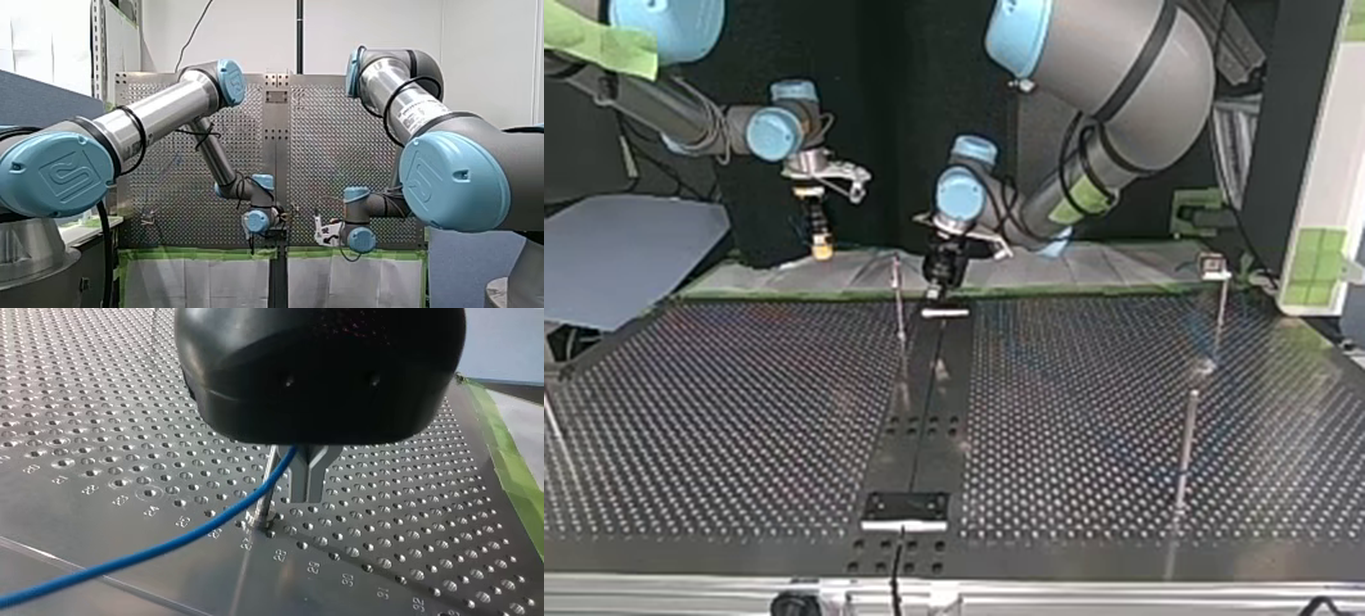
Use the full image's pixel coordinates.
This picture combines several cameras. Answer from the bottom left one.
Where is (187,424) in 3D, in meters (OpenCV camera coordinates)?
(-0.077, -0.043, 0.333)

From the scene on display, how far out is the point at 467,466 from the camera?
389 mm

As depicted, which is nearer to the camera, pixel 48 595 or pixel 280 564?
pixel 48 595

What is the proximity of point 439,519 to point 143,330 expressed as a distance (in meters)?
0.460

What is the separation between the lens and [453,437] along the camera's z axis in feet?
1.489

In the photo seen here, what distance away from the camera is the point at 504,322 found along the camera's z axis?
0.732 meters

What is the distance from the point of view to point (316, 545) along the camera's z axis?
23.6 cm

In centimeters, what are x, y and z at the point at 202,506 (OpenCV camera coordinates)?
(-4.7, 2.0, 24.4)

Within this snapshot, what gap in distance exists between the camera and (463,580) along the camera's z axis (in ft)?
0.796

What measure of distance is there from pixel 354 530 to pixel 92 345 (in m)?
0.370

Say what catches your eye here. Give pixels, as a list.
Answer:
- thin plain post (265, 503)

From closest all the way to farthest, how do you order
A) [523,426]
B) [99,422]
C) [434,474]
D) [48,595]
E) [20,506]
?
[48,595] → [20,506] → [99,422] → [434,474] → [523,426]

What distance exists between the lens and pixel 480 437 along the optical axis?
1.557 feet

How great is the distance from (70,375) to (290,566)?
0.288 meters

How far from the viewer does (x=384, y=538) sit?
10.13 inches

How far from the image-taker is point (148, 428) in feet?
1.025

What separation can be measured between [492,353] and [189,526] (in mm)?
754

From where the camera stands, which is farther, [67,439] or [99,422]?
[99,422]
